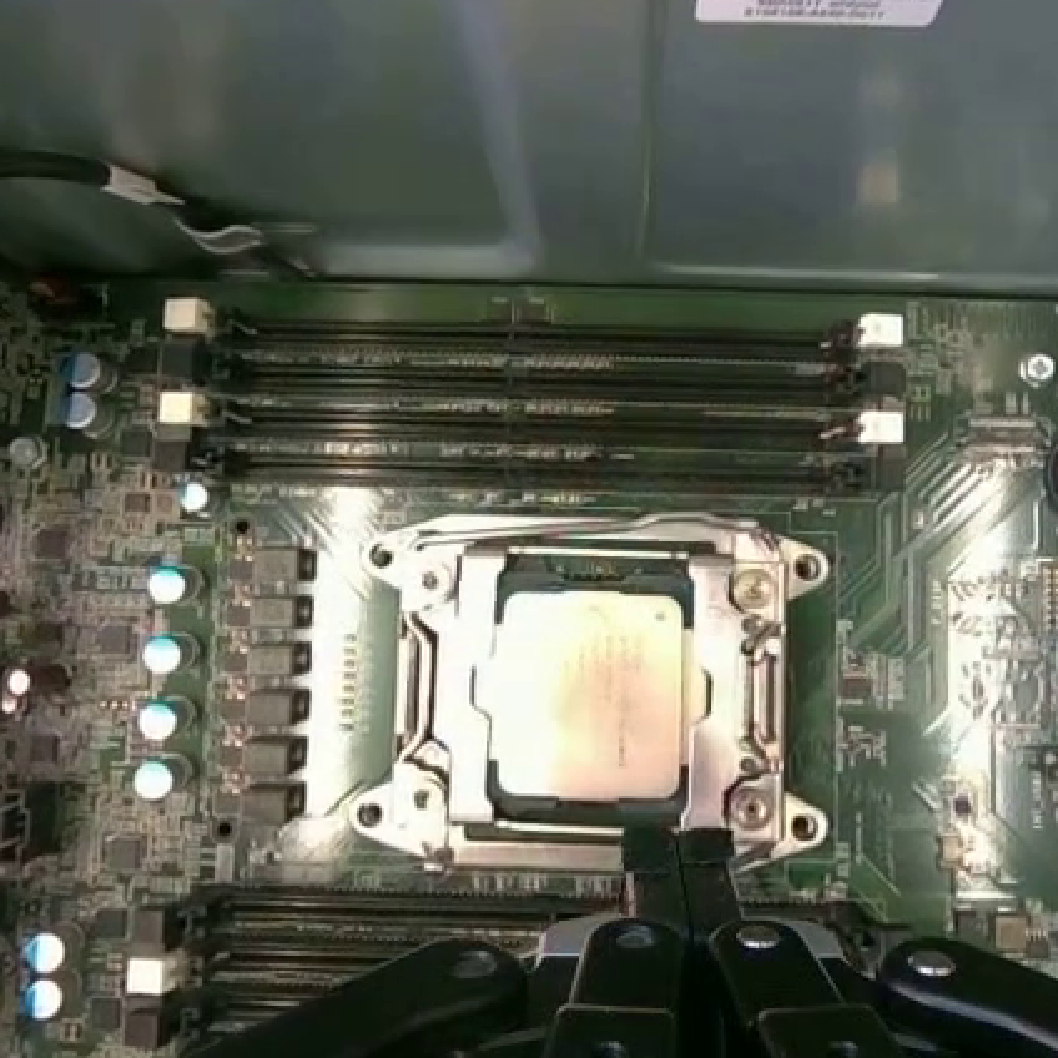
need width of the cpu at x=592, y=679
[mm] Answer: approx. 44 mm
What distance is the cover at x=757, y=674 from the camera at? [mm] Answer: approx. 211 mm
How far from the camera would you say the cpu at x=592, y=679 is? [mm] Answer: approx. 209 mm
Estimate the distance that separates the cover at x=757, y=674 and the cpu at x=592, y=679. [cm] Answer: approx. 4 cm
